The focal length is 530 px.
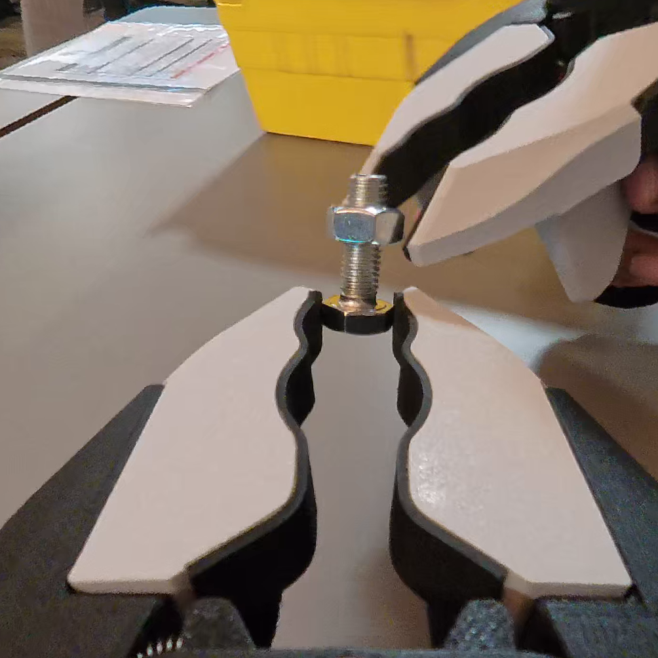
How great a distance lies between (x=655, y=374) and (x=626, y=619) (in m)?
0.189

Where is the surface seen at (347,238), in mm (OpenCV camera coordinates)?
(5, -21, 120)

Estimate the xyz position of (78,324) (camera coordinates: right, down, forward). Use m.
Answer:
(-0.133, -0.003, 0.292)

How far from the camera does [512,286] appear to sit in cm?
26.5

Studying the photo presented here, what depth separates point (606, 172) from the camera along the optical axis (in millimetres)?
115

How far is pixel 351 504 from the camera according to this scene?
19.5cm

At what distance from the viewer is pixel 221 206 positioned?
0.360 m

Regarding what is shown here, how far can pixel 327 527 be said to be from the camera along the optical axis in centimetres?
19.0

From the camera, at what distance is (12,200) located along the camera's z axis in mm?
405

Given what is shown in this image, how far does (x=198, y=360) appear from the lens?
4.07 inches

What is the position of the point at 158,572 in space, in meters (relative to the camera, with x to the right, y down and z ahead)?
(-0.020, 0.030, 0.066)

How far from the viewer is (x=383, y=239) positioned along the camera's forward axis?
0.392 ft

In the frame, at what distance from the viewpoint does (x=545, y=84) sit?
6.01 inches
